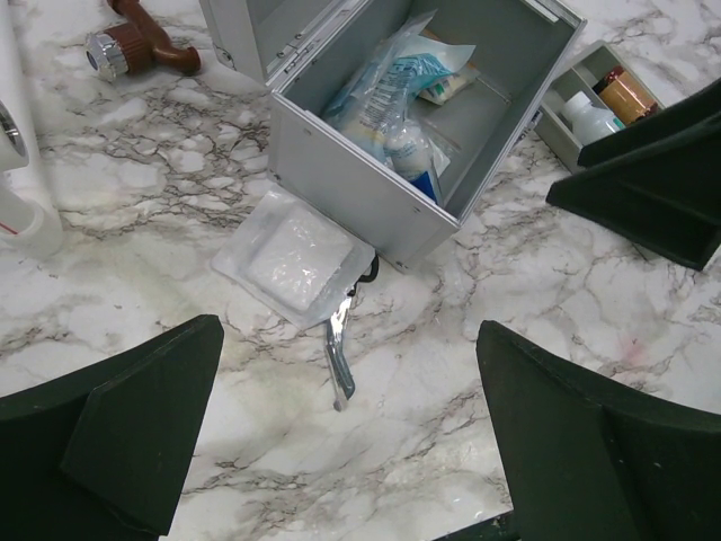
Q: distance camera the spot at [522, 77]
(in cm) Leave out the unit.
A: 45.9
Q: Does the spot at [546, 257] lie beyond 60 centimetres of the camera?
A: No.
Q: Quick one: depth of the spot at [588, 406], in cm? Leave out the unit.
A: 7.6
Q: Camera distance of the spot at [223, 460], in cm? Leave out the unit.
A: 33.6
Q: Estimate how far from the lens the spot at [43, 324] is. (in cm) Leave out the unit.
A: 33.2
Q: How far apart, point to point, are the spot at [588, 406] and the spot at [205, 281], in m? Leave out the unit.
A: 0.339
